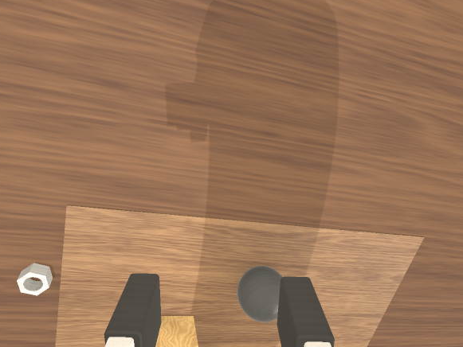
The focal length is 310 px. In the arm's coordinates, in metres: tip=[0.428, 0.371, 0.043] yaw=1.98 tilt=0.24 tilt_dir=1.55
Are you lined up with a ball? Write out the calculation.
Ball: at (260, 293)
Spot straight below the gripper: (180, 152)
Error right in the picture ≈ 0.054 m
Error up in the picture ≈ -0.106 m
Picture right, in the arm's axes = (cos(yaw), sin(yaw)) = (cos(1.98), sin(1.98)) = (-0.398, 0.917)
Picture up, in the arm's axes = (-sin(yaw), cos(yaw)) = (-0.917, -0.398)
Move = error right · picture right + error up · picture up = 0.054 · (-0.398, 0.917) + (-0.106) · (-0.917, -0.398) = (0.076, 0.092) m
Target = tip + move = (0.428, 0.371) + (0.076, 0.092) = (0.504, 0.463) m
Distance to move = √(0.076² + 0.092²) = 0.119 m
Lined up (within 0.02 m)? 0.119 ≥ 0.02, so no
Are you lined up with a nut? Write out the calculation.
Nut: at (32, 284)
Spot straight below the gripper: (180, 152)
Error right in the picture ≈ -0.114 m
Error up in the picture ≈ -0.098 m
Picture right, in the arm's axes = (cos(yaw), sin(yaw)) = (cos(1.98), sin(1.98)) = (-0.398, 0.917)
Picture up, in the arm's axes = (-sin(yaw), cos(yaw)) = (-0.917, -0.398)
Move = error right · picture right + error up · picture up = -0.114 · (-0.398, 0.917) + (-0.098) · (-0.917, -0.398) = (0.135, -0.066) m
Target = tip + move = (0.428, 0.371) + (0.135, -0.066) = (0.563, 0.305) m
Distance to move = √(0.135² + (-0.066)²) = 0.150 m
Lined up (within 0.02 m)? 0.150 ≥ 0.02, so no
